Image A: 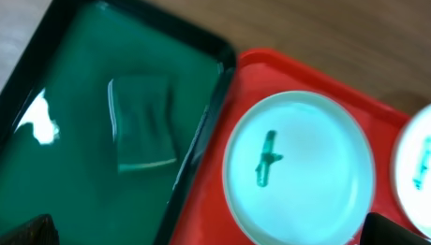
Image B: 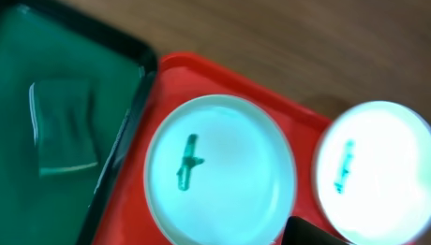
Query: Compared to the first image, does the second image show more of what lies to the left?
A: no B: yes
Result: A
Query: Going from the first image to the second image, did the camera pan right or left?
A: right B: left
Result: A
